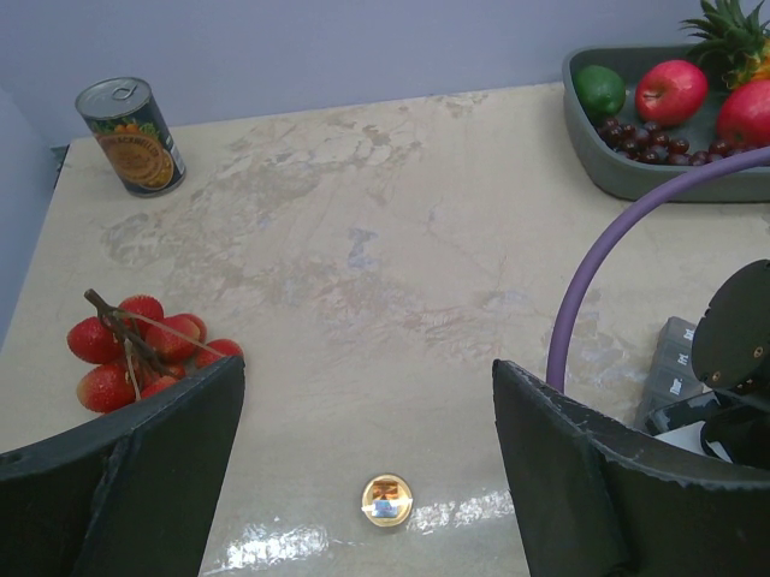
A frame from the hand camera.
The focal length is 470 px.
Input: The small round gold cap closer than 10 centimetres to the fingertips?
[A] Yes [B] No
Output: B
